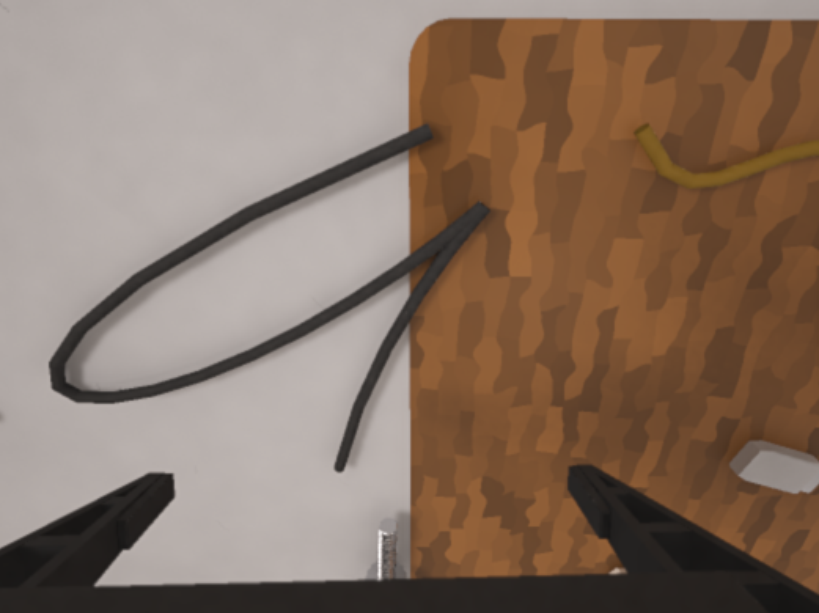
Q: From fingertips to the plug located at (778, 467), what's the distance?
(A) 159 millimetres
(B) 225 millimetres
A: (B) 225 millimetres
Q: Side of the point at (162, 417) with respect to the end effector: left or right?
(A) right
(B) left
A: (B) left
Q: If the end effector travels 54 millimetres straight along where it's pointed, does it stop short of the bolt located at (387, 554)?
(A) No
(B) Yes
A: (B) Yes
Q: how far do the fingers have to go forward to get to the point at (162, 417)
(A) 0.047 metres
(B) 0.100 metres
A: (B) 0.100 metres
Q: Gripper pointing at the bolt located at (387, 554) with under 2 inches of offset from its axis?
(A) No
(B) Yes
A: (A) No
